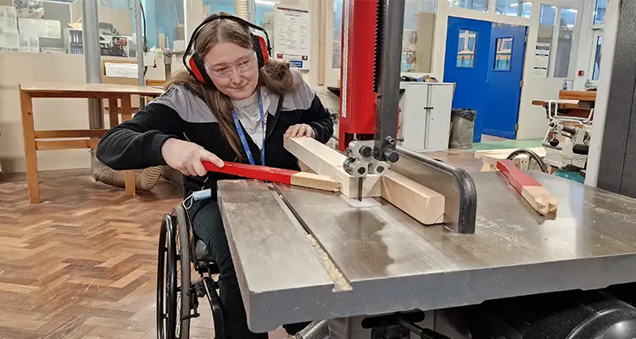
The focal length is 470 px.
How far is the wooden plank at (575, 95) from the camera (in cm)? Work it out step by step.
Endpoints: (558, 94), (596, 96)
True span ≈ 39.7 cm
Span in pixels = √((596 - 558)² + (96 - 94)²) = 38 px
Distance = focal length × true span / span in pixels = 470 × 39.7 / 38 = 491.0 cm
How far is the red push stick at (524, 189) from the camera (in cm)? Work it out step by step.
Endpoints: (500, 159), (555, 214)
True span ≈ 16.7 cm
Span in pixels = √((555 - 500)² + (214 - 159)²) = 78 px
Distance = focal length × true span / span in pixels = 470 × 16.7 / 78 = 100.6 cm
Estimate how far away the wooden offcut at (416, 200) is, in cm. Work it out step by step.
Endpoints: (380, 184), (444, 214)
True span ≈ 13.2 cm
Span in pixels = √((444 - 380)² + (214 - 184)²) = 71 px
Distance = focal length × true span / span in pixels = 470 × 13.2 / 71 = 87.4 cm
